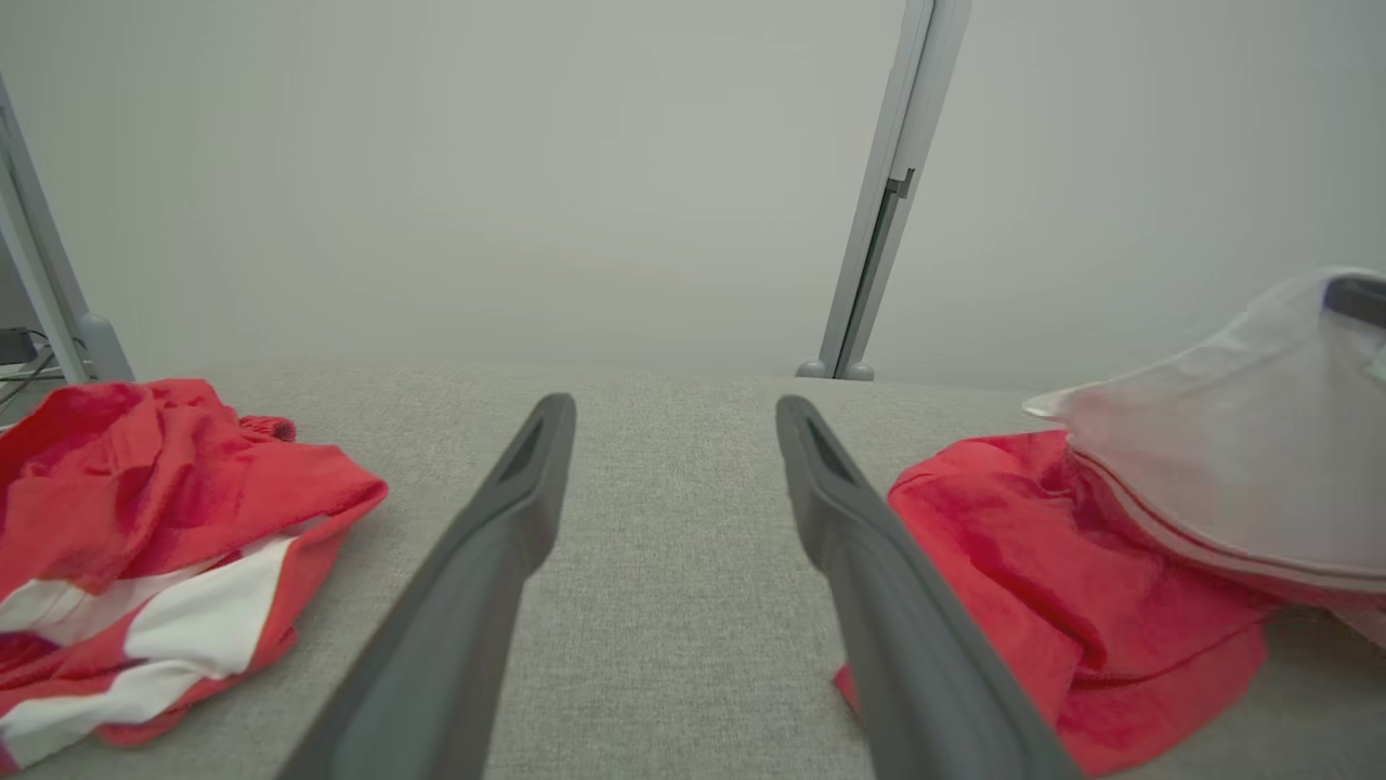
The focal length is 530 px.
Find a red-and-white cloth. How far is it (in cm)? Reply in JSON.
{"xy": [164, 542], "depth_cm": 18.1}
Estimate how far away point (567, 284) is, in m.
0.675
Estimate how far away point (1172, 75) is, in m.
0.587
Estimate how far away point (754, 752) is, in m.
0.176
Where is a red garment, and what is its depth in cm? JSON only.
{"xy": [1040, 586], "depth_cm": 19.8}
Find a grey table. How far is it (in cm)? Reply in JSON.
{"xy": [671, 564], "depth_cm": 24.0}
